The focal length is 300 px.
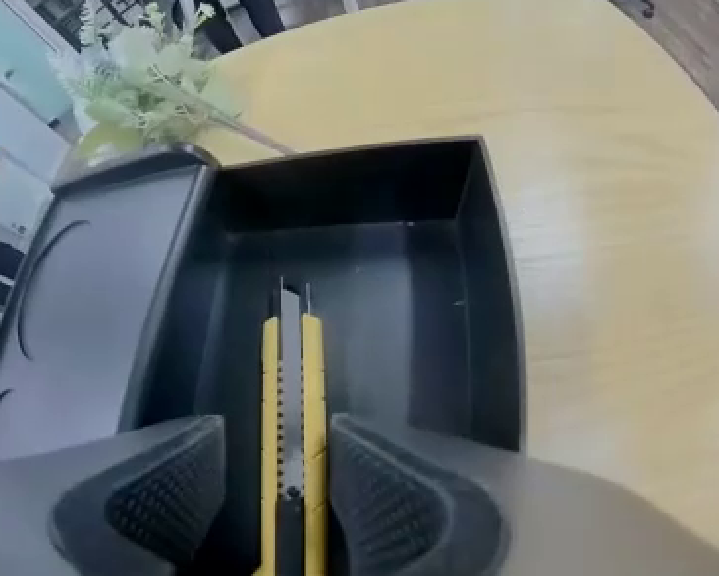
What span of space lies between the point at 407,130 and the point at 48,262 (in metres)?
0.218

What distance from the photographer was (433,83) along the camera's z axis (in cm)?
18.3

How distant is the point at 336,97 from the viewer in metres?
0.192

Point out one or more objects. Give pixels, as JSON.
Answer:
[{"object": "open black box", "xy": [496, 291]}, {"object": "yellow utility knife", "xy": [287, 445]}]

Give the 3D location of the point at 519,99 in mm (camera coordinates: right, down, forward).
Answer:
(106, -114, 167)

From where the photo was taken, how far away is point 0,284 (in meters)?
0.748

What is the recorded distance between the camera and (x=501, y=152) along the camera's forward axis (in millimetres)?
154

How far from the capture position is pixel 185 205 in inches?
3.95

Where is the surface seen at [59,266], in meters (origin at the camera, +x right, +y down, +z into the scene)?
(-0.144, -0.010, 0.099)

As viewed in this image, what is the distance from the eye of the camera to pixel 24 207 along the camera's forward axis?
1429 mm

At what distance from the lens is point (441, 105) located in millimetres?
174

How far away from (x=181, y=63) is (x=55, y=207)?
6.42 inches

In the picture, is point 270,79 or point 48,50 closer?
point 270,79

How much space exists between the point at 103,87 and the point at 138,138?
0.048 m

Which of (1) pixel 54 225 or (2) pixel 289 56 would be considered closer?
(1) pixel 54 225

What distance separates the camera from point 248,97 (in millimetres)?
211

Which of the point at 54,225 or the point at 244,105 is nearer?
the point at 54,225

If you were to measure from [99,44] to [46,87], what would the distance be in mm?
4187
